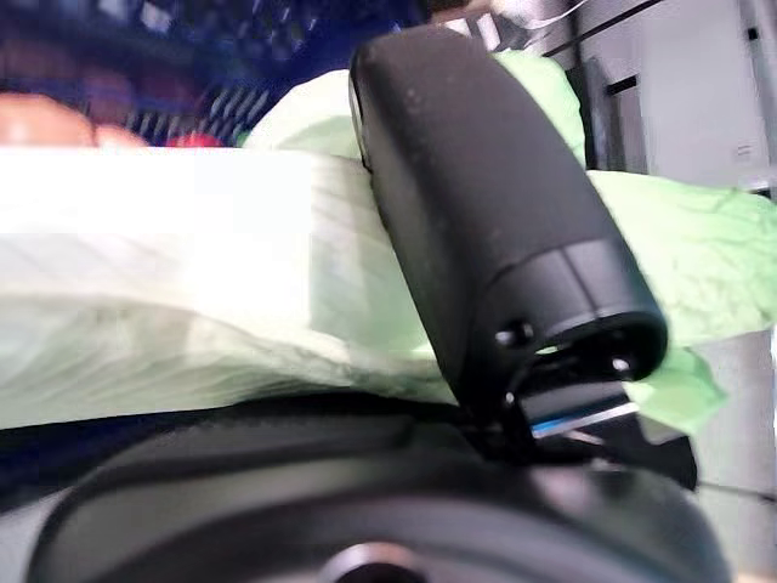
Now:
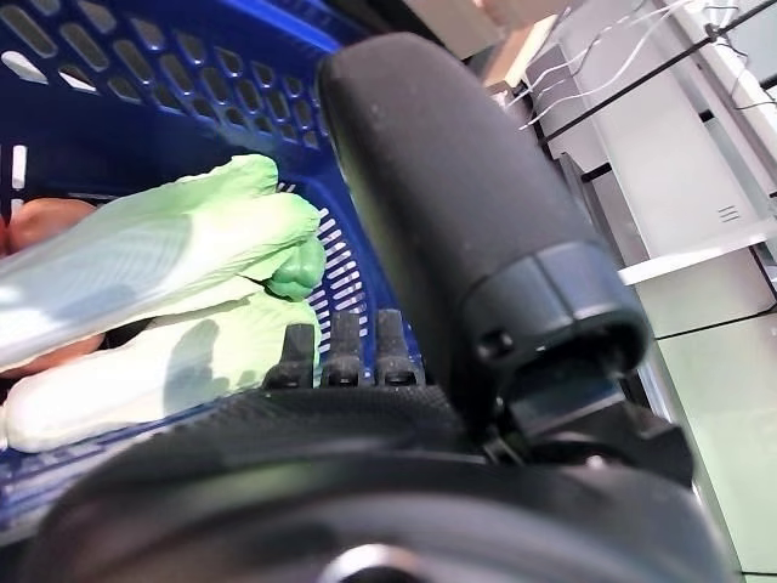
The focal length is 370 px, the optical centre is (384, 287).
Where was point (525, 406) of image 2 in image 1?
on the gripper
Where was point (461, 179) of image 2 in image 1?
moved
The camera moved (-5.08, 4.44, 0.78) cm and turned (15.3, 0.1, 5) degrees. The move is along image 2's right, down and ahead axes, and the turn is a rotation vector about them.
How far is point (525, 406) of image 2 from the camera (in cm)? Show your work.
Same point in image 1: it moves with the camera, so can't triangulate
Depth by eye ~ 5.6 cm
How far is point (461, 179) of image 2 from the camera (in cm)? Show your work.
Same point in image 1: it moved, so can't triangulate
Depth by eye ~ 6.1 cm
